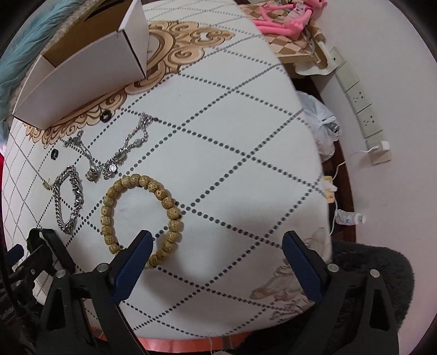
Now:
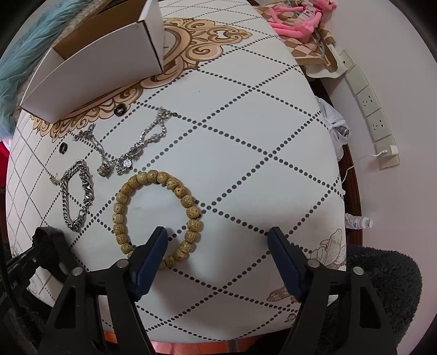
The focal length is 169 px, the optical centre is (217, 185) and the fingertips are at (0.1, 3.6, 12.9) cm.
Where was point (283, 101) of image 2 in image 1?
[262, 101]
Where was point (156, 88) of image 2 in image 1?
[139, 93]
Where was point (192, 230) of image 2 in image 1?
[172, 230]
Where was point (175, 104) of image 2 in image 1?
[156, 109]
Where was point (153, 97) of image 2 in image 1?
[136, 103]
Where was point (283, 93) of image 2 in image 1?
[263, 93]
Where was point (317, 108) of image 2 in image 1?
[298, 106]
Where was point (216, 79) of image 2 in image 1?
[196, 82]
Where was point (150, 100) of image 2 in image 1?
[133, 106]
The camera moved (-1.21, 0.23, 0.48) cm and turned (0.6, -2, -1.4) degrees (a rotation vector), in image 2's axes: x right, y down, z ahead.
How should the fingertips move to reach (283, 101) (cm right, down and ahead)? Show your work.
Match in image 1: (262, 101)
Lens distortion: too large to triangulate
Depth by eye ≈ 13.5 cm
Right of the camera ≈ 6.1 cm
Down from the camera ≈ -7.9 cm
From the fingertips = (right, down, depth) - fingertips = (6.1, -7.9, 13.5) - (0.1, 3.6, 12.9) = (6.0, -11.5, 0.6) cm
If I closed now, would that point be between the fingertips? no
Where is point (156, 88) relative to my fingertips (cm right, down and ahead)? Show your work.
Match in image 1: (139, 93)
Lens distortion: too large to triangulate
Depth by eye ≈ 13.8 cm
Right of the camera ≈ -6.1 cm
Down from the camera ≈ -9.6 cm
From the fingertips = (right, down, depth) - fingertips = (-6.1, -9.6, 13.8) - (0.1, 3.6, 12.9) = (-6.2, -13.2, 0.9) cm
If I closed now, would that point be between the fingertips? no
